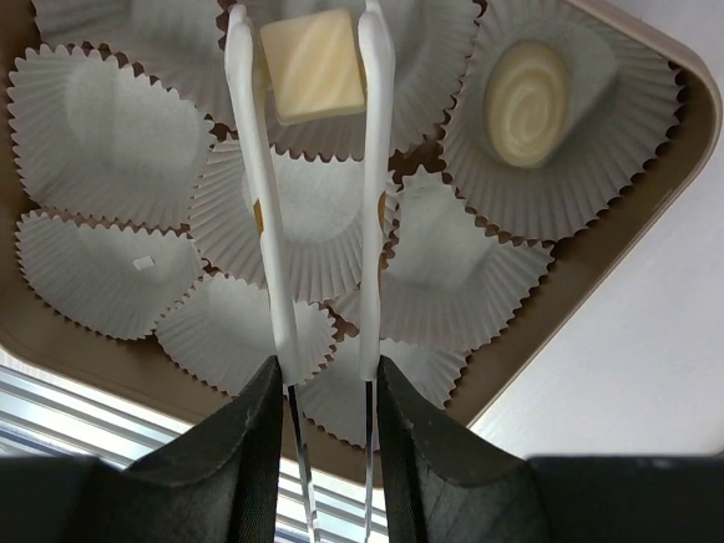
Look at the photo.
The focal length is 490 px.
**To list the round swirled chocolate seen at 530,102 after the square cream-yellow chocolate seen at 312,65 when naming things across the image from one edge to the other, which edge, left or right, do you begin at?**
left

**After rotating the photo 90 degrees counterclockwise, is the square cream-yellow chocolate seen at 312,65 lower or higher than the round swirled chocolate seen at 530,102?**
lower

